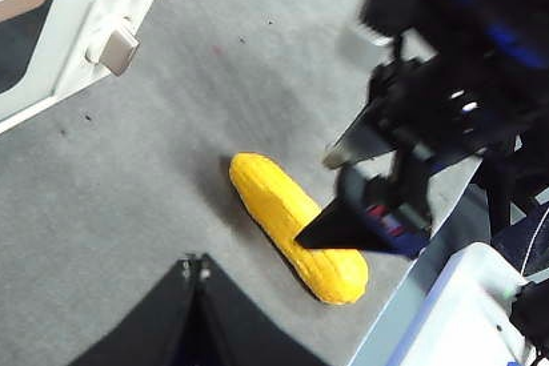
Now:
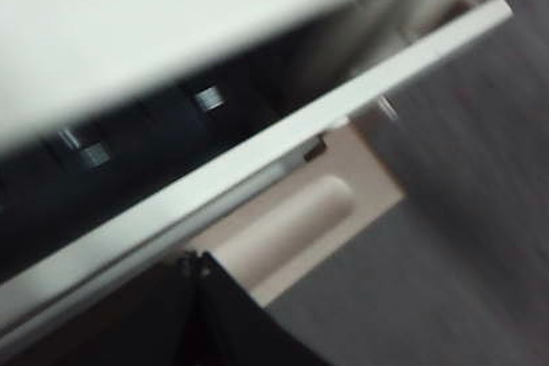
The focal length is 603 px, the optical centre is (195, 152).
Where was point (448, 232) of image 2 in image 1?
[192, 175]
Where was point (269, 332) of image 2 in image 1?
on the gripper
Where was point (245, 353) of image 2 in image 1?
on the gripper
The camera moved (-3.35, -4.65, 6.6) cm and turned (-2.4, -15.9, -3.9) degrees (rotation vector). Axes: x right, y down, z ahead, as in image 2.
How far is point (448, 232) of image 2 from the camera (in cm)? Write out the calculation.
Match in image 1: (192, 175)
Lens distortion: small
Corrected for the turn = (192, 175) rotated by (2.4, 15.9, 3.9) degrees = (363, 156)
Disparity in x = 363 − 448 = -85 px
Pixels from centre = 363 − 195 = 168 px
Depth = (focal length × move right − pixels from centre × move ahead) / disparity = (603 × (-3.35) − 168 × 6.6) / (-85) = (-2020.05 − 1108.8) / (-85) = -3128.85 / (-85) = 36.8 cm
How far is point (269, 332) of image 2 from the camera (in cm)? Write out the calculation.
Match in image 1: it moves with the camera, so can't triangulate
Estimated depth ≈ 9.4 cm
